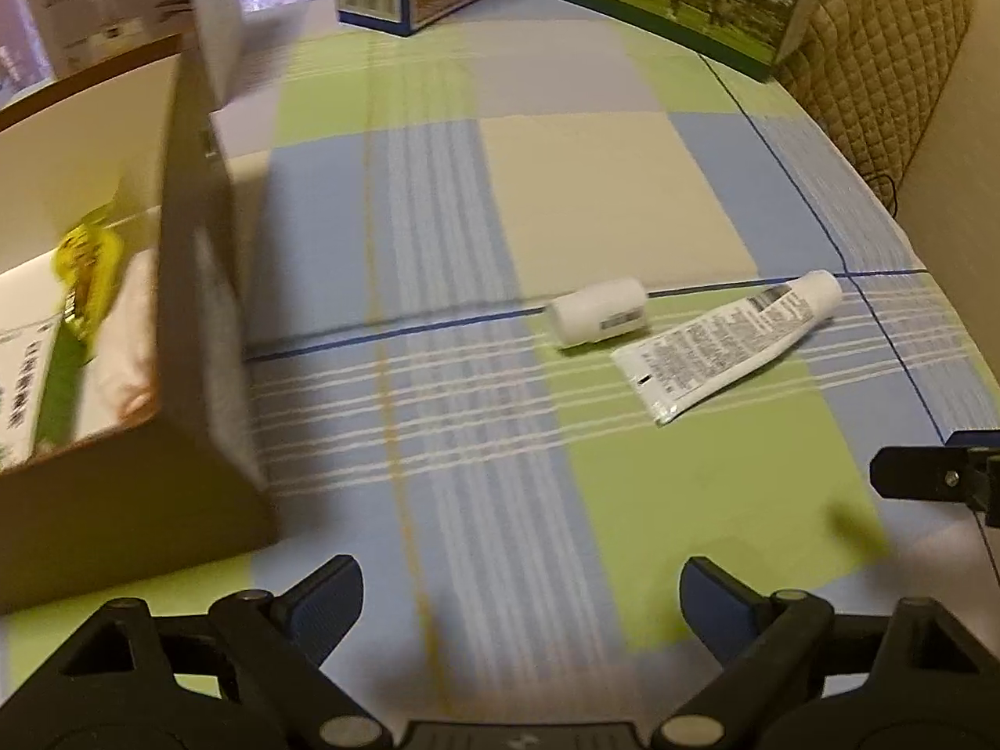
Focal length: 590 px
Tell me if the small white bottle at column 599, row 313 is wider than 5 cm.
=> No
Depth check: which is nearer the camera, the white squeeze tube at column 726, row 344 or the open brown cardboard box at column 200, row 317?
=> open brown cardboard box
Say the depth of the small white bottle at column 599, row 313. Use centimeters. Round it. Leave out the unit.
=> 26
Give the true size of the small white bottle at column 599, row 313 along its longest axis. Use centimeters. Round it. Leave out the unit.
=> 5
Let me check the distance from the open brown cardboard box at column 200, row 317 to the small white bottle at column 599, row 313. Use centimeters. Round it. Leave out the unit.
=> 17
